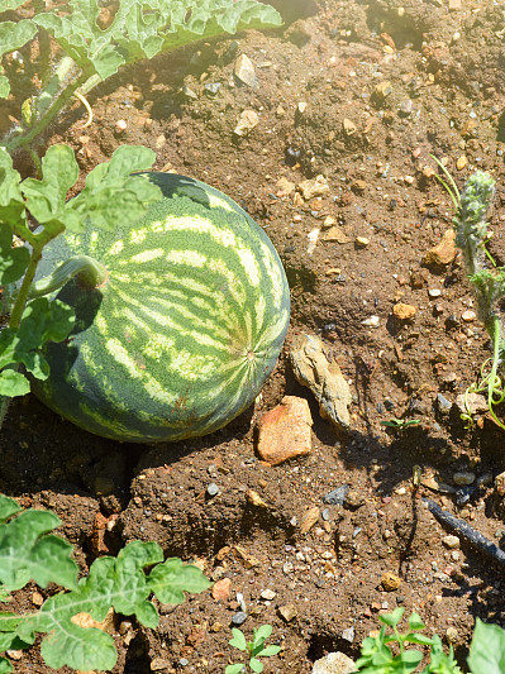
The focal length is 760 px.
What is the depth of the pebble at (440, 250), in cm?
333.2
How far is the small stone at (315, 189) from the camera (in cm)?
343.9
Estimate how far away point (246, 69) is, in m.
3.48
